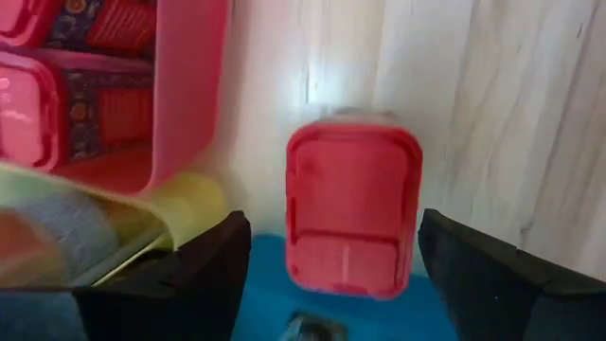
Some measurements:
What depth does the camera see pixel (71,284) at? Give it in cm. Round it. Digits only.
14

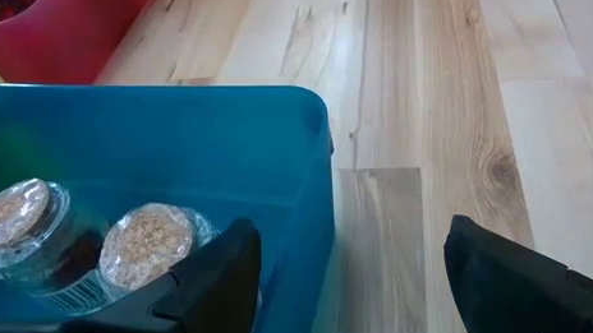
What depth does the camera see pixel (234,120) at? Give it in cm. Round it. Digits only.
18

